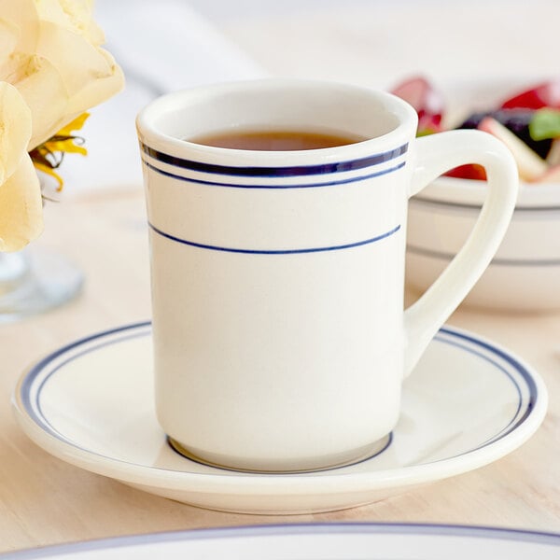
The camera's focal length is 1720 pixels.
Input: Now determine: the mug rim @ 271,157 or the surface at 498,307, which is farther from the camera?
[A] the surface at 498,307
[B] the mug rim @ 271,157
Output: [A] the surface at 498,307
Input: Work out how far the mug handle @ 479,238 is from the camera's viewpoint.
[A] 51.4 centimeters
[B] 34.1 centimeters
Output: [A] 51.4 centimeters
